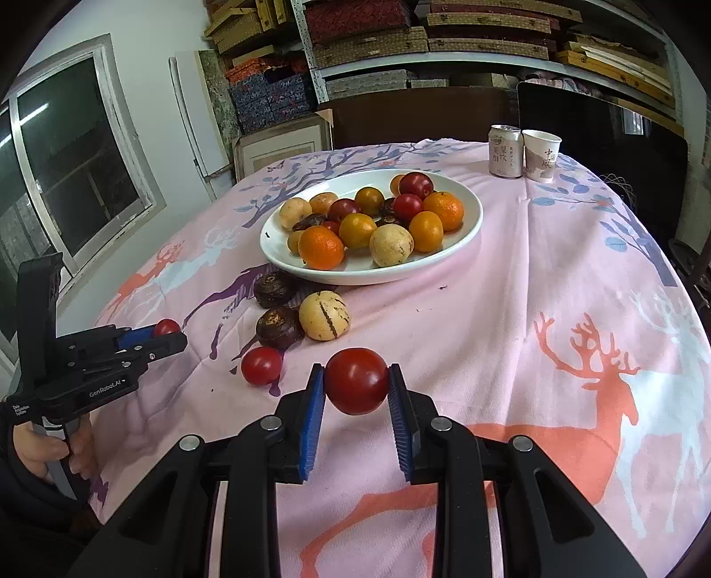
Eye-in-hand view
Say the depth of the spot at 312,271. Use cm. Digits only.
22.6

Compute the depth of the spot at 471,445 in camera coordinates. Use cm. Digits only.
6.5

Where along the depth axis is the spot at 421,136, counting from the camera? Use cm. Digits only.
104.9

